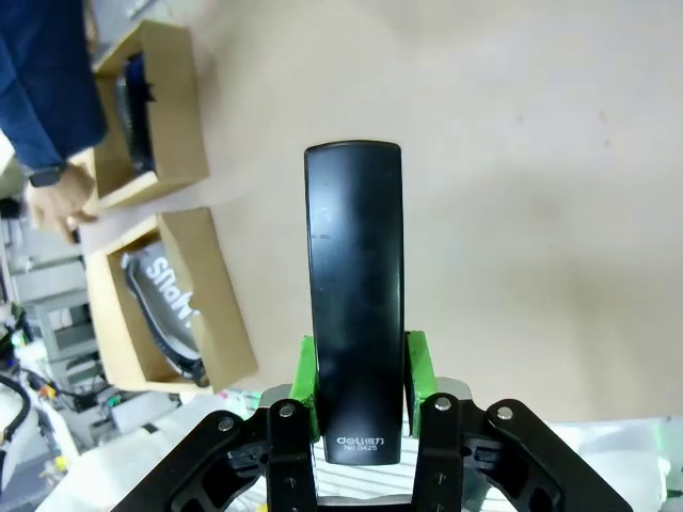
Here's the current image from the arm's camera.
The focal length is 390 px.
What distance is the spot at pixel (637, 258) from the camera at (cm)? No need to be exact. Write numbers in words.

twenty-seven centimetres

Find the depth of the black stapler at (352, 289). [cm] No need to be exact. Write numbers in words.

twelve centimetres

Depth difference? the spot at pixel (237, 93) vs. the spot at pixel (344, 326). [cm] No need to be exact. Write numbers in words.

thirty-four centimetres

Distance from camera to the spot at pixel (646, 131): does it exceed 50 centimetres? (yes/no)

no

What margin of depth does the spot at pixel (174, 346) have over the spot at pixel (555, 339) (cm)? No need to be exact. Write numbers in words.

sixteen centimetres

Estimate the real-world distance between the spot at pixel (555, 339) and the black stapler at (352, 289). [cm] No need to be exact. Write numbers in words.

twenty-nine centimetres

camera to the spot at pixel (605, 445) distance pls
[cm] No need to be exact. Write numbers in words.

forty centimetres

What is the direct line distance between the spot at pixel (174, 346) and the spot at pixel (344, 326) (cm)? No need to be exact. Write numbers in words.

forty-four centimetres

